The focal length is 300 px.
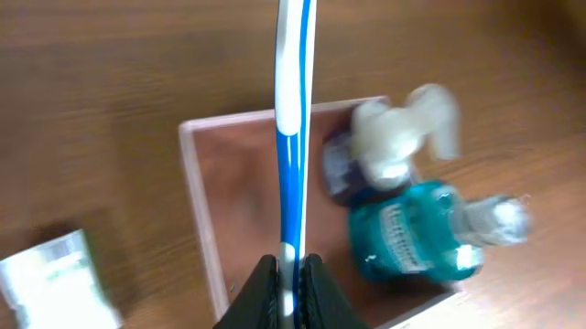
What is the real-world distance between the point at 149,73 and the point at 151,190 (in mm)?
134

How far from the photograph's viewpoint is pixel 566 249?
0.433 m

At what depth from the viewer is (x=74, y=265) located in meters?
0.225

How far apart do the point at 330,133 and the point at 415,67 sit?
22.6cm

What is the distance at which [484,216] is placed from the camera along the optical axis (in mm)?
183

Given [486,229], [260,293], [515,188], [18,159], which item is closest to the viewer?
[260,293]

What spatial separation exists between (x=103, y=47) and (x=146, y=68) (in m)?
0.049

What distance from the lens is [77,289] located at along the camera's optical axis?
0.221m

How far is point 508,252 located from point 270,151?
35.0cm

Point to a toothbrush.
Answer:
[293,109]

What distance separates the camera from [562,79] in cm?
57.7

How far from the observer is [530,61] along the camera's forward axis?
1.843 feet

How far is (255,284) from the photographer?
0.073 metres

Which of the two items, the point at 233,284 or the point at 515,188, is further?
the point at 515,188

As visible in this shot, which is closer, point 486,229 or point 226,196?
point 486,229

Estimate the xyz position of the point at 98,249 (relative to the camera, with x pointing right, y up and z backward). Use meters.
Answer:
(-0.173, -0.074, -0.260)

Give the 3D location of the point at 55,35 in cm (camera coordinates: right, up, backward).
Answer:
(-25.2, 13.7, -31.0)

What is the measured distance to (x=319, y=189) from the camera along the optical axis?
1.118ft
